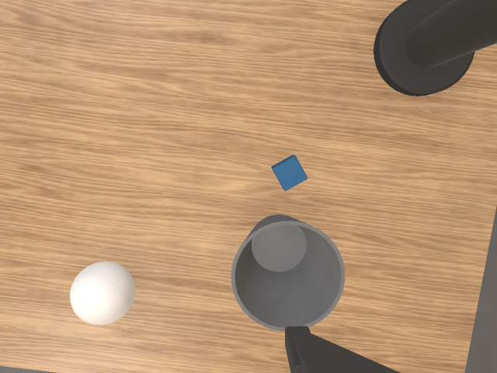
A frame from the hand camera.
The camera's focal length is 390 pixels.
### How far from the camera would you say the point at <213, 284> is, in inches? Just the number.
16.2

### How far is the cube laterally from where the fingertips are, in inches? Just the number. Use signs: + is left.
-3.3

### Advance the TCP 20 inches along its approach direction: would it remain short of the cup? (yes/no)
no

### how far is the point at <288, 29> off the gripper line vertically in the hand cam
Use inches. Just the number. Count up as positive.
7.1

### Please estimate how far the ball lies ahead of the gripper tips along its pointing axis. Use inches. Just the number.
7.9

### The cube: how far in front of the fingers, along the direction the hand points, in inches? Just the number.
9.0

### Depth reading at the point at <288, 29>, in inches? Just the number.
15.1

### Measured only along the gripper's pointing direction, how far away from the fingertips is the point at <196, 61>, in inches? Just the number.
10.1

